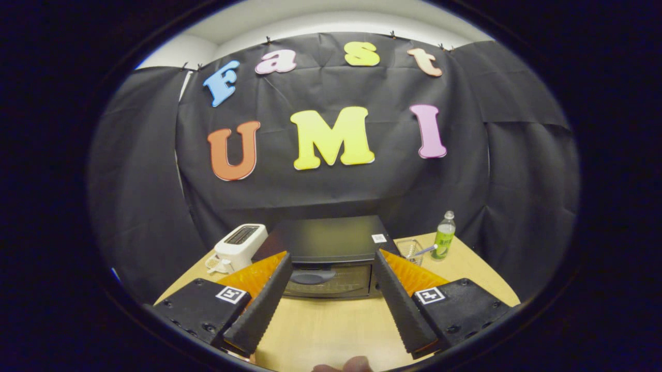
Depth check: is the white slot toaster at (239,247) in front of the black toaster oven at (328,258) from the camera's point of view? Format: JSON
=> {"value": false}
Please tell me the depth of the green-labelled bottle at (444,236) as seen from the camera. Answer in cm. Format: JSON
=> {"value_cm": 40.9}
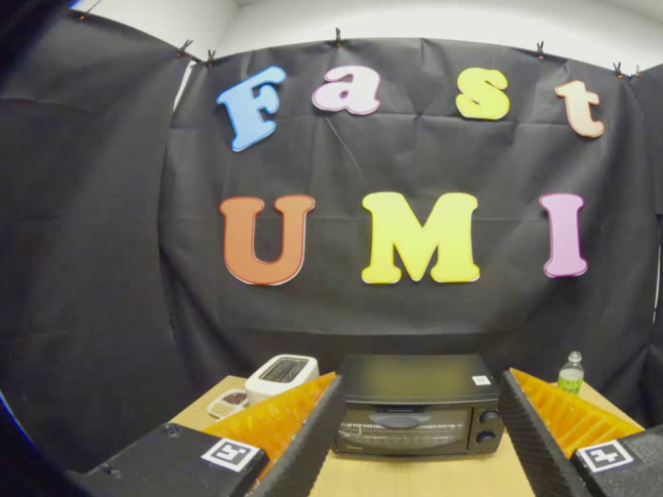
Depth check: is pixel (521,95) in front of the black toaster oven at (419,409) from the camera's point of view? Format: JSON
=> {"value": false}
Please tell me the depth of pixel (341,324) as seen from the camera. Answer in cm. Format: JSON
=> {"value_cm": 91.2}
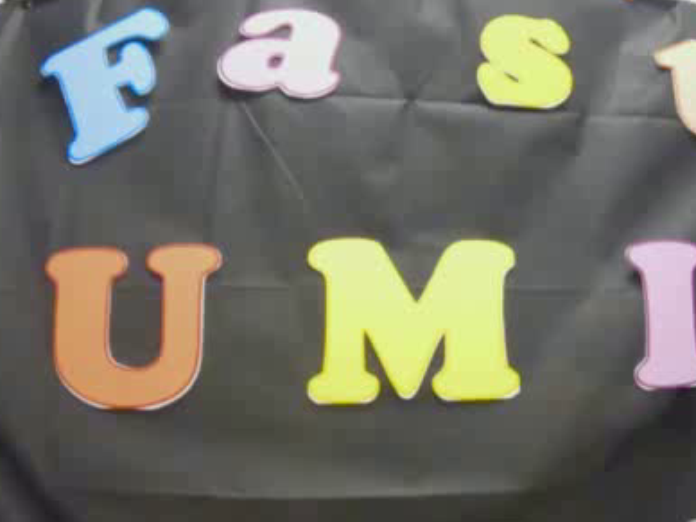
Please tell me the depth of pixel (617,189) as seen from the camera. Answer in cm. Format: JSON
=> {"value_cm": 101.8}
